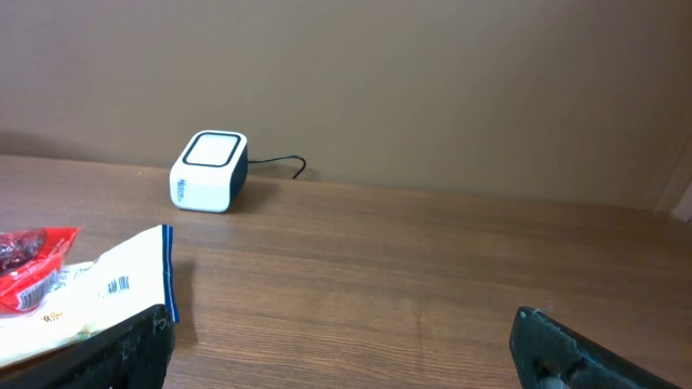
In the photo, the printed barcode near (29, 296) is found to the left of the gripper.
The forward offset of the printed barcode near (29, 296) from the gripper's fingertips along the tool axis is 14.4cm.
